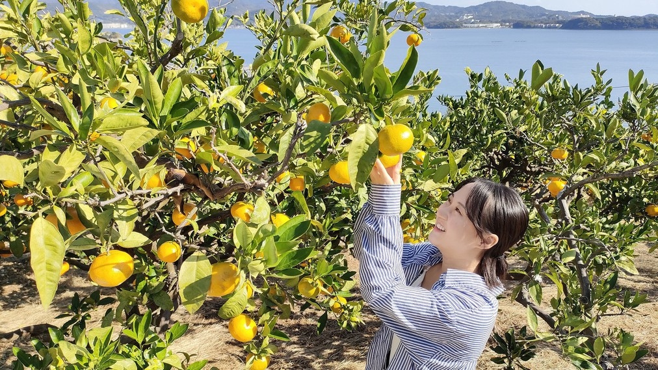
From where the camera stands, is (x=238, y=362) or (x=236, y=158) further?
(x=238, y=362)

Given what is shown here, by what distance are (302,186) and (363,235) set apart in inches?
11.9

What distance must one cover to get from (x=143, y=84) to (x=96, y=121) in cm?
14

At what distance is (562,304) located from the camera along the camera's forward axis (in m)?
1.68

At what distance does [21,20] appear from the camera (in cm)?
144

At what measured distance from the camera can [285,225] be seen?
966 mm

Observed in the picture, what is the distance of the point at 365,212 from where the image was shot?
4.02 feet

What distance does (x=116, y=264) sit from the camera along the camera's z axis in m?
1.03

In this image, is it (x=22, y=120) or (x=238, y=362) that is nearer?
(x=22, y=120)

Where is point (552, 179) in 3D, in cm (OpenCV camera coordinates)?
(117, -3, 234)

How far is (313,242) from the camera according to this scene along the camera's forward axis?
144cm

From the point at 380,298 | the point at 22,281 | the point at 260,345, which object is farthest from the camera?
the point at 22,281

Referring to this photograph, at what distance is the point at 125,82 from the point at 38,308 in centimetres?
310

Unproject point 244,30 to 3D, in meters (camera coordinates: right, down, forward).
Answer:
(-0.50, -0.92, 2.66)

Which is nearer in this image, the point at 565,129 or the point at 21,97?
the point at 21,97

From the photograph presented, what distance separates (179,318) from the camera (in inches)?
128

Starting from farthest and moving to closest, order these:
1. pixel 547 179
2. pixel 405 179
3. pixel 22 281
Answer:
1. pixel 22 281
2. pixel 547 179
3. pixel 405 179

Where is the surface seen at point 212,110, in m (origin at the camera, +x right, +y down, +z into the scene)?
(-0.29, -0.19, 1.11)

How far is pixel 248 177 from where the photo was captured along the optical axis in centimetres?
114

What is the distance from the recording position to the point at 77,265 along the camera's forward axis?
7.74 ft

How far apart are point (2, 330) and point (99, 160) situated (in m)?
2.67

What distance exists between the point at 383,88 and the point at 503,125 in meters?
2.69

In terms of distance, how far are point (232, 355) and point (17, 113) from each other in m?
1.79
